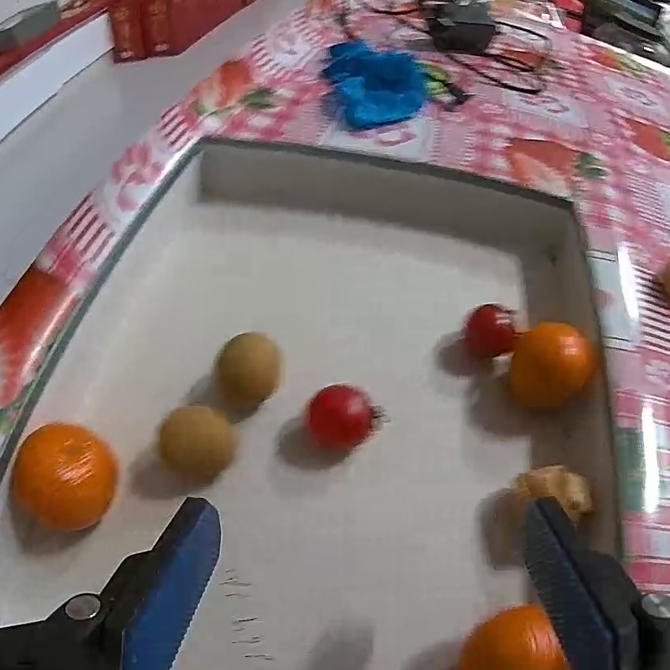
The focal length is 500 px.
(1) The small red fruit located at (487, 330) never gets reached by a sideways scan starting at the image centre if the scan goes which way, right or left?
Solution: Left.
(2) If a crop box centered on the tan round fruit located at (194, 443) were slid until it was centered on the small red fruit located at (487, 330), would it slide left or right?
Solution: Right.
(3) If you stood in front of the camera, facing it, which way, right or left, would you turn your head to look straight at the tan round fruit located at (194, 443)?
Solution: Right.
